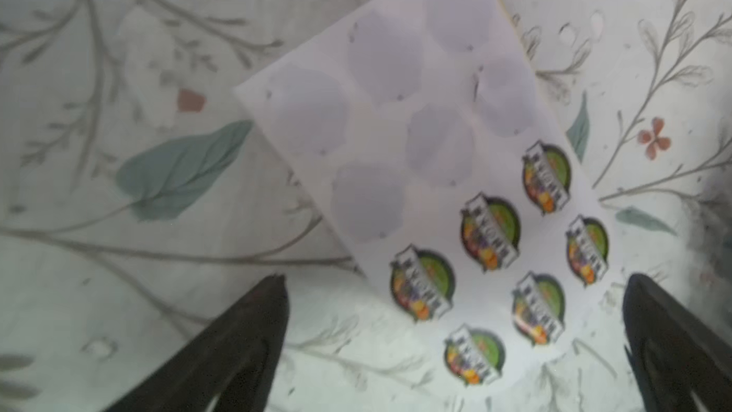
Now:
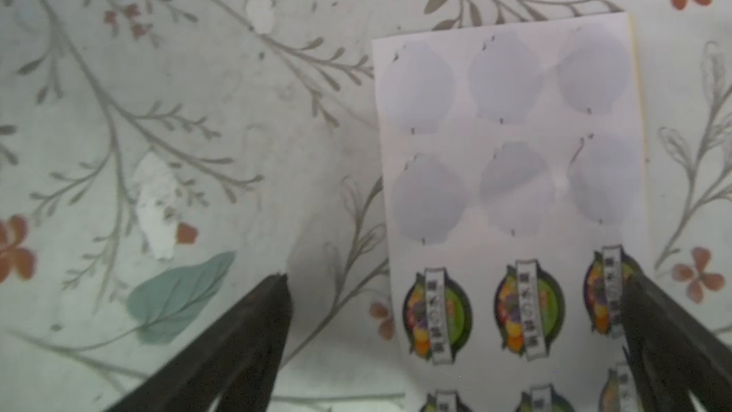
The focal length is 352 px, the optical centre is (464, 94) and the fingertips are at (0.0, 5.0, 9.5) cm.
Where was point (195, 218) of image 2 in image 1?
[201, 84]
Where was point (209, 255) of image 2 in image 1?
[220, 124]
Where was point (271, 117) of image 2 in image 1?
out of view
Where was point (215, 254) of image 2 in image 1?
[228, 123]
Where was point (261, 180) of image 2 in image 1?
[280, 46]
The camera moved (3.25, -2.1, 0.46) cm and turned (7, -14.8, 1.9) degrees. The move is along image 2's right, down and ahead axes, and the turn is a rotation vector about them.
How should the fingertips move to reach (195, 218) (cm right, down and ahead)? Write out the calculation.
In image 1: (201, 84)
Lens distortion: small
Without the rotation = (201, 84) rotated by (-7, 14.8, -1.9) degrees = (322, 132)
Parallax in x = 322 - 195 = 127 px
Pixels from centre = 322 - 464 = -142 px
Depth = (focal length * move right - pixels from centre * move ahead) / parallax = (352 * 3.25 - (-142) * 0.46) / 127 = (1144 - (-65.32)) / 127 = 1209.32 / 127 = 9.5 cm
Right of the camera: about -7.3 cm
Down from the camera: about 3.2 cm
From the fingertips = (right, down, depth) - fingertips = (-7.3, 3.2, 9.5) - (0.0, 5.0, 9.5) = (-7.3, -1.8, 0.0) cm
Would closing now pinch that exact spot? no
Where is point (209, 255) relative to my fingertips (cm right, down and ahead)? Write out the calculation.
In image 1: (220, 124)
Lens distortion: small
Without the rotation = (220, 124) rotated by (-7, 14.8, -1.9) degrees = (335, 167)
Parallax in x = 335 - 209 = 126 px
Pixels from centre = 335 - 464 = -129 px
Depth = (focal length * move right - pixels from centre * move ahead) / parallax = (352 * 3.25 - (-129) * 0.46) / 126 = (1144 - (-59.34)) / 126 = 1203.34 / 126 = 9.6 cm
Right of the camera: about -7.0 cm
Down from the camera: about 4.1 cm
From the fingertips = (right, down, depth) - fingertips = (-7.0, 4.1, 9.6) - (0.0, 5.0, 9.5) = (-7.0, -0.9, 0.1) cm
Would closing now pinch that exact spot? no
